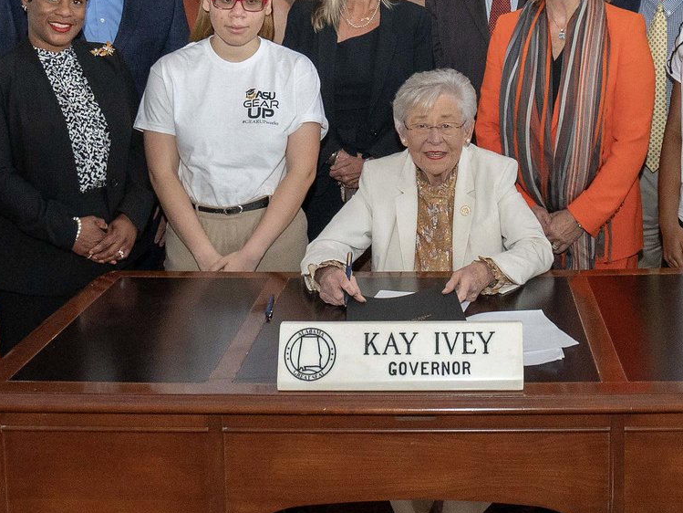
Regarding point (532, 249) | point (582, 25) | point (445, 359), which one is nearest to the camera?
point (445, 359)

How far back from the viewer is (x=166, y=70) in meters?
2.97

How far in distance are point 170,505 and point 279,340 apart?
319 mm

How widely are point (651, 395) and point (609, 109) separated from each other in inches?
52.6

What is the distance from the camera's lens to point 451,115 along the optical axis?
2.71 metres

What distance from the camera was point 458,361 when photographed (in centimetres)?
199

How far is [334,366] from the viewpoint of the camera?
6.53ft

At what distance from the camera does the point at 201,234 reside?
2985mm

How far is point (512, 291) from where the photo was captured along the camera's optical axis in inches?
100.0

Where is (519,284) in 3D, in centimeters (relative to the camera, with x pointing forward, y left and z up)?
(257, -37, -6)

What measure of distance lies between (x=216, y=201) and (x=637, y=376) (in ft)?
4.29

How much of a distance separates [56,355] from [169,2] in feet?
5.17

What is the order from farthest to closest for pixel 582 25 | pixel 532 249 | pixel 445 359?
pixel 582 25 → pixel 532 249 → pixel 445 359

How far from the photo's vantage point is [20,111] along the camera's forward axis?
9.43 feet

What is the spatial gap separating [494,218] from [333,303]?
0.52m

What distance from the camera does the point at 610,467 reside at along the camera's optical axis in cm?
197

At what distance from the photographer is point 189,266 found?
3068 mm

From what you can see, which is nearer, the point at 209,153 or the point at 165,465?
the point at 165,465

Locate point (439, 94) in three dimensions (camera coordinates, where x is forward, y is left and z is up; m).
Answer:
(2.71, -0.22, 0.36)

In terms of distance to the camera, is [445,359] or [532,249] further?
[532,249]

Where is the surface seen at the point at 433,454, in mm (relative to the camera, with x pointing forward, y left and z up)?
(1999, -150, -317)

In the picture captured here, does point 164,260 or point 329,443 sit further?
point 164,260

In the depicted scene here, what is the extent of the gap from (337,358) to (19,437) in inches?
20.7
